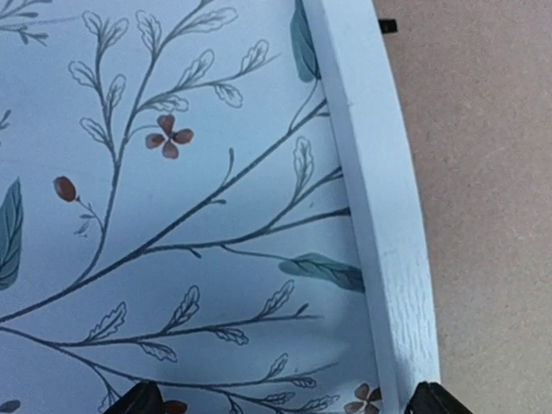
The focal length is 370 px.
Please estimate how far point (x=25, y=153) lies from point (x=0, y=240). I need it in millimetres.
27

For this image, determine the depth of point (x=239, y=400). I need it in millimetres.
103

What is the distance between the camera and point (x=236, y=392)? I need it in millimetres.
102

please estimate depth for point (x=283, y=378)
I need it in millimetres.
105

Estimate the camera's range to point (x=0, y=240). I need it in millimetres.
90

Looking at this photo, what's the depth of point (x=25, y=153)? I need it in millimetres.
91

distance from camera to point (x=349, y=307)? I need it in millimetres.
108

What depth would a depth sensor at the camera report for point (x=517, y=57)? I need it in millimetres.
109

